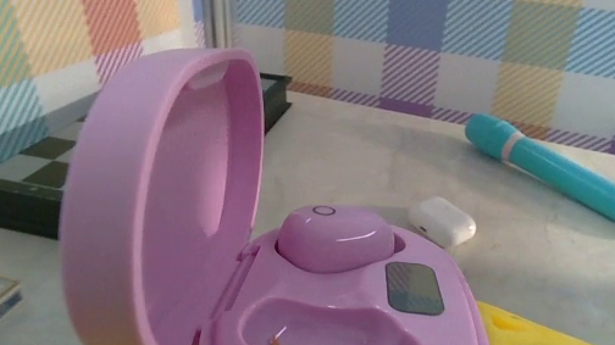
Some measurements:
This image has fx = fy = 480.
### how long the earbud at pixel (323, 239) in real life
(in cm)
approx. 2.1 cm

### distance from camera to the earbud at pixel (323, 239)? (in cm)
approx. 8.1 cm

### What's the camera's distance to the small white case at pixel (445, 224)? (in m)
approx. 0.423 m

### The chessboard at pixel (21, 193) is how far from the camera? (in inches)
approx. 15.7 in

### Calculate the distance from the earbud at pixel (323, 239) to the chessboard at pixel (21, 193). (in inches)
approx. 16.3 in

